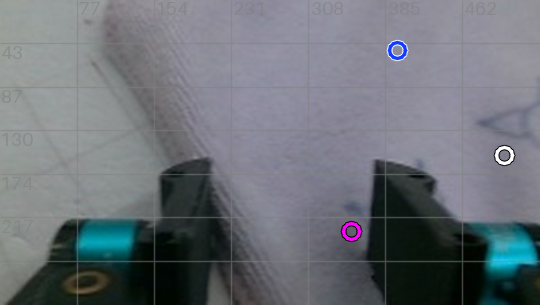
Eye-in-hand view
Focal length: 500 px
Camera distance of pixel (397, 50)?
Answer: 148 mm.
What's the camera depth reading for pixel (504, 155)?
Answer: 128 mm.
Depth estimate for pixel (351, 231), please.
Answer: 101 mm.
